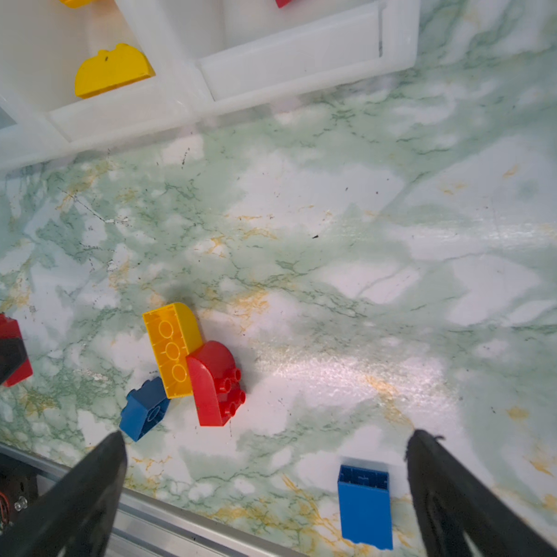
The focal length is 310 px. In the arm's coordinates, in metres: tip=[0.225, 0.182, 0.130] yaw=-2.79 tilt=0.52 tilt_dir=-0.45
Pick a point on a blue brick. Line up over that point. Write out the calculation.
Blue brick: at (365, 511)
Where the gripper would land: (328, 333)
Error right in the image ~ 0.026 m
Error up in the image ~ -0.102 m
Image right, in the arm's axes = (cos(yaw), sin(yaw)) = (cos(-2.79), sin(-2.79)) = (-0.939, -0.344)
Image up, in the arm's axes = (-sin(yaw), cos(yaw)) = (0.344, -0.939)
Move = error right * image right + error up * image up = 0.026 * (-0.939, -0.344) + (-0.102) * (0.344, -0.939) = (-0.060, 0.087) m
Goal = tip + move = (0.225, 0.182) + (-0.060, 0.087) = (0.165, 0.269) m
Length of the move = sqrt((-0.060)**2 + 0.087**2) = 0.106 m
Lined up to begin with (within 0.02 m)? 0.106 >= 0.02, so no
